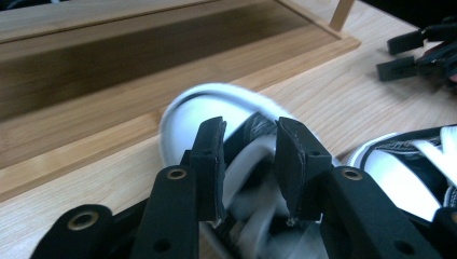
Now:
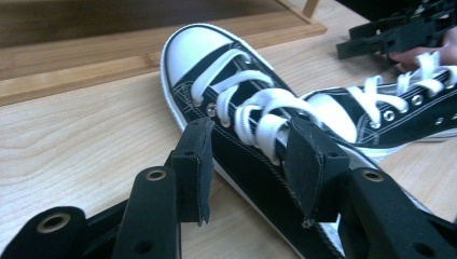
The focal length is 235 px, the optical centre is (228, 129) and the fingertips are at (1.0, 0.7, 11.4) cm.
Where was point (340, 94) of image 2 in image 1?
[407, 153]
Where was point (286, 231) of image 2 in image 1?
out of view
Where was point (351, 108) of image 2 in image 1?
[429, 176]
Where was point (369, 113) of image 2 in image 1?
[455, 184]
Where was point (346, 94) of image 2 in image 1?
[416, 153]
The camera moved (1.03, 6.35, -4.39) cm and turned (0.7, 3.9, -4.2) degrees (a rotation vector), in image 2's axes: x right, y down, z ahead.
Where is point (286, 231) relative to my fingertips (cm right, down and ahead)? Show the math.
In image 1: out of view, so can't triangulate
Depth ≈ 14.7 cm
Right of the camera = (x - centre x) · depth / focal length = (286 - 228) · 14.7 / 235 = 3.6 cm
Down from the camera = (y - centre y) · depth / focal length = (231 - 129) · 14.7 / 235 = 6.4 cm
Offset = (right, down, depth) - fingertips = (3.6, 6.4, 14.7) - (1.0, 0.7, 11.4) = (2.6, 5.7, 3.3) cm
Between the fingers? no
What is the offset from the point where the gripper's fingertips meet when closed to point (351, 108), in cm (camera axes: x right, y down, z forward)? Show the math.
In image 1: (429, 176)
Lens distortion: small
With the camera's turn undone = (429, 176) rotated by (-0.7, -3.9, 4.2) degrees = (400, 190)
Disparity in y = 190 - 108 = 82 px
Pixels from centre = 190 - 129 = 61 px
Depth = (focal length · move down - pixels from centre · move ahead) / disparity = (235 · 6.35 - 61 · (-4.39)) / 82 = (1492.25 - (-267.79)) / 82 = 1760.04 / 82 = 21.5 cm
Right of the camera ≈ 11.4 cm
Down from the camera ≈ -2.0 cm
Offset = (right, down, depth) - fingertips = (11.4, -2.0, 21.5) - (1.0, 0.7, 11.4) = (10.4, -2.7, 10.1) cm
Between the fingers? no
